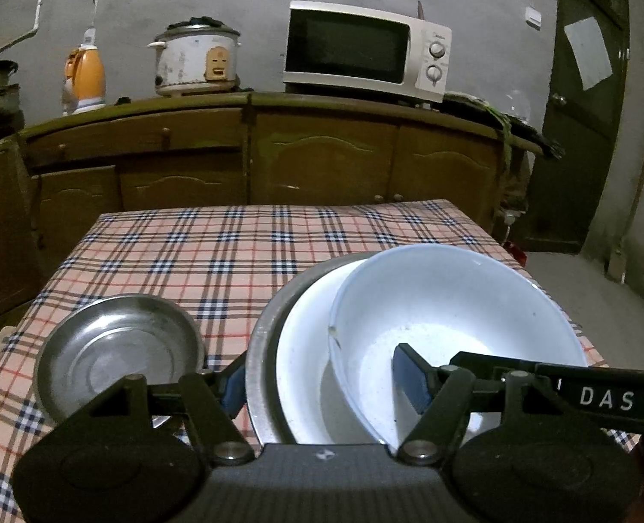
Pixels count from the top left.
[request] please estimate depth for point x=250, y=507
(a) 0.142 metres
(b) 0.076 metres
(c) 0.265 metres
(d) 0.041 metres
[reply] (d)
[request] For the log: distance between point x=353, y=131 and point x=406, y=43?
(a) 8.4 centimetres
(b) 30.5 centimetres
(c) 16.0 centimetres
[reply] (b)
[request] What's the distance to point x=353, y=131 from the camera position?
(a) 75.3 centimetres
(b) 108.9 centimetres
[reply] (a)
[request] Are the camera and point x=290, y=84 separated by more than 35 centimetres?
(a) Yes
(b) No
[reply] (a)
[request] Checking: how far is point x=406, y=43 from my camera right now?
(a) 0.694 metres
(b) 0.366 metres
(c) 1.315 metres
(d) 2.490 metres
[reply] (a)
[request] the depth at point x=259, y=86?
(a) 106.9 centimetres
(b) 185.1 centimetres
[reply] (a)
